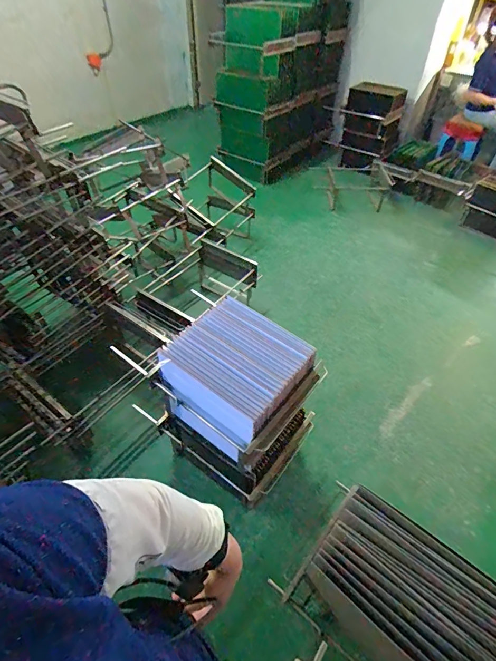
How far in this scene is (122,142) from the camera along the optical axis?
2.057m

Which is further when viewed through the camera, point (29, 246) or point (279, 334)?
point (29, 246)

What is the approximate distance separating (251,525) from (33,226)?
1569 mm

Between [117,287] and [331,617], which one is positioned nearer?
[331,617]

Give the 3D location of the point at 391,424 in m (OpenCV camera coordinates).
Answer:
(0.691, 0.454, 1.785)

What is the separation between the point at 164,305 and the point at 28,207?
0.937 metres

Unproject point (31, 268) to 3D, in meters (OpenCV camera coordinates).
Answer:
(-1.007, -0.289, 1.726)

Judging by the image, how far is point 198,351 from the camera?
1240mm

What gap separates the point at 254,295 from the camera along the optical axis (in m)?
2.298

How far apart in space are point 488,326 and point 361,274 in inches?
34.84

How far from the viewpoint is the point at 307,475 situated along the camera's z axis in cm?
156.5

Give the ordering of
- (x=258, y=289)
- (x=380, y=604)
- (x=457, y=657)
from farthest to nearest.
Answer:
(x=258, y=289) → (x=380, y=604) → (x=457, y=657)

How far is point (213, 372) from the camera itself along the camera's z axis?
1.230 m

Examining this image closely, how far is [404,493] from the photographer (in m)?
1.570

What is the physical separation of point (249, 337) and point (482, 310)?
6.696 feet

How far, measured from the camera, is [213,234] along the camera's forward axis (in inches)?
103.93

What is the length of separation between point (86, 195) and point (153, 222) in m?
0.998

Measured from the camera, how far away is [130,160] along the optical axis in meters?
2.135

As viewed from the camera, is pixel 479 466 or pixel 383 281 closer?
pixel 479 466

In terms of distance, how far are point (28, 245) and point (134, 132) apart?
86.3cm

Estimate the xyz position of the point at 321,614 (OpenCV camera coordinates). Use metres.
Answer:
(0.237, 0.914, 1.191)

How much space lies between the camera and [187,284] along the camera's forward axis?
2474 millimetres

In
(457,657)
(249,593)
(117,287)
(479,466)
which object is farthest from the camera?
(117,287)
